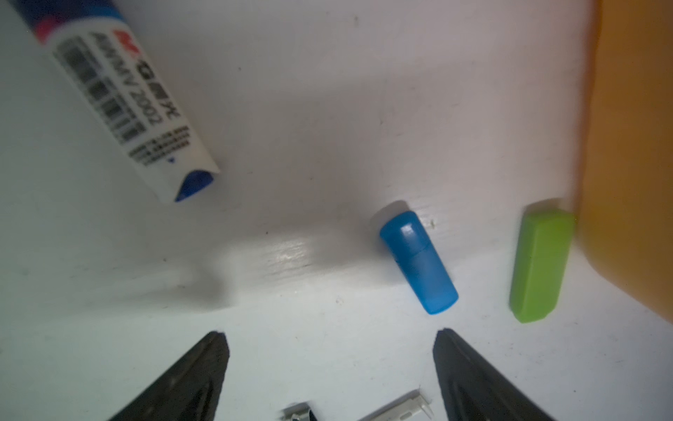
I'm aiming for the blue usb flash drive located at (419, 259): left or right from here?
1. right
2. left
1.
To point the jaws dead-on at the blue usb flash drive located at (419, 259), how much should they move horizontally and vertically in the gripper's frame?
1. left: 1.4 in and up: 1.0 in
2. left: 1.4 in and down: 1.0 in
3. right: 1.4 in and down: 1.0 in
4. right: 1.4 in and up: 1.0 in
4.
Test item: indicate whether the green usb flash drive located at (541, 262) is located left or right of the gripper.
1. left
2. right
2.
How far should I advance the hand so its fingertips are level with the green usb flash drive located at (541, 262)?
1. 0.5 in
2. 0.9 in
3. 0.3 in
2.
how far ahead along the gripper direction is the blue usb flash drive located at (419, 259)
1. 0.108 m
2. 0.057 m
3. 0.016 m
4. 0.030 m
3.
